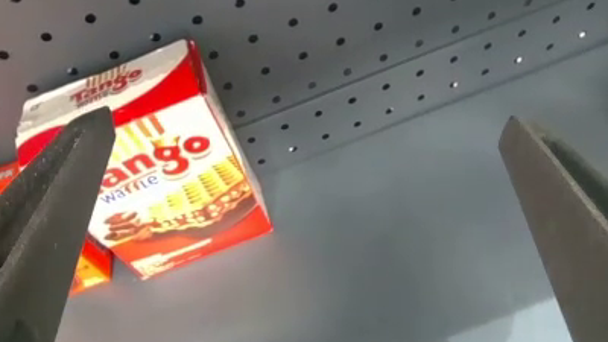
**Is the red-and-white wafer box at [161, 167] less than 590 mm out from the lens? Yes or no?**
Yes.

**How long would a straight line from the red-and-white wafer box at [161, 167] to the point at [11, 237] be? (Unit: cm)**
Estimated: 19 cm.

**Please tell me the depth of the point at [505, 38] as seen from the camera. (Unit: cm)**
The depth is 35 cm.

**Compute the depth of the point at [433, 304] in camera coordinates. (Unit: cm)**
It's 30 cm away.

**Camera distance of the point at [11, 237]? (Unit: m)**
Close to 0.08 m.

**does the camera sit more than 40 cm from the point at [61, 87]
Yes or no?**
No.

